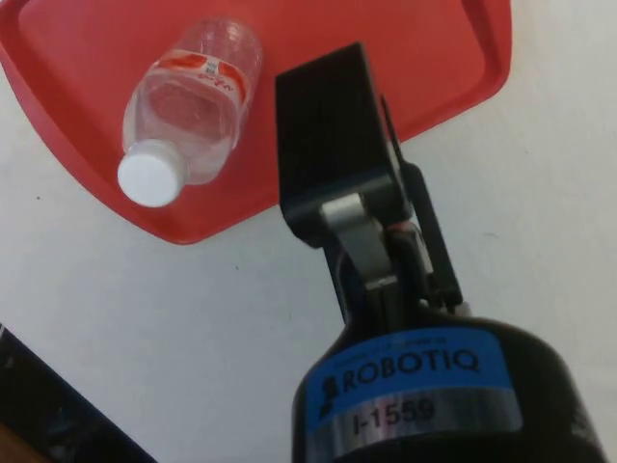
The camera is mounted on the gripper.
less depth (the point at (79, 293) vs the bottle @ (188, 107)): bottle @ (188, 107)
